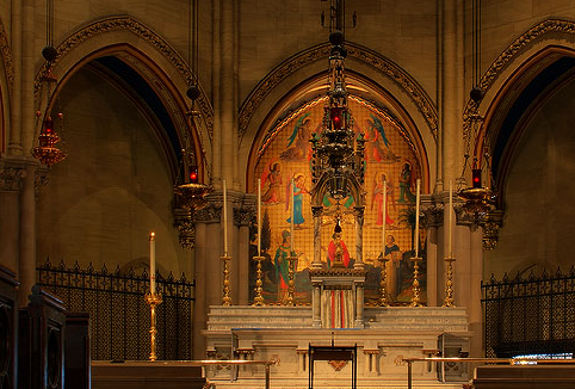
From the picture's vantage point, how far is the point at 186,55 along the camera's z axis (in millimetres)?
21254

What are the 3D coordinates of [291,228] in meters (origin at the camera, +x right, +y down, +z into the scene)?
(0.07, 0.56, 22.02)

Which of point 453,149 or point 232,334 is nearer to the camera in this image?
point 232,334

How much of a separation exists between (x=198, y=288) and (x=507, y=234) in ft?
18.9

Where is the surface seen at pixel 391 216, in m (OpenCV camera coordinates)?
(1.72, 0.36, 21.93)

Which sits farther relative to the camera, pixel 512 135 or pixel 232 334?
pixel 512 135

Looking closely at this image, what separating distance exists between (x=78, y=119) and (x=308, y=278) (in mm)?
4681

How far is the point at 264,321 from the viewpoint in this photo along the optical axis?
1815 cm

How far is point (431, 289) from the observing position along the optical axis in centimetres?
2084

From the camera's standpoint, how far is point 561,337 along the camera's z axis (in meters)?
21.2

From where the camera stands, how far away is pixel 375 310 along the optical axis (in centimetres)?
1850

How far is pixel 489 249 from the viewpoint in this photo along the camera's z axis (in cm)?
2288

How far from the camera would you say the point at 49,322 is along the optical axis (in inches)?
284

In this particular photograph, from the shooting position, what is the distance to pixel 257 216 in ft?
69.0

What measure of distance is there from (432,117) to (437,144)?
0.45m

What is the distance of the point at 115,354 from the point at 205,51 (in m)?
5.04

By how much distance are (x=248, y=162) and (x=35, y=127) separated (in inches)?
140

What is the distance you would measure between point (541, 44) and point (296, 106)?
163 inches

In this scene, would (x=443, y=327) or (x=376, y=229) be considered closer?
(x=443, y=327)

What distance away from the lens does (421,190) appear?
21.3m

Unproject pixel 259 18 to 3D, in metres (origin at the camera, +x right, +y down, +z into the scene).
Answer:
(-0.45, -2.83, 21.48)
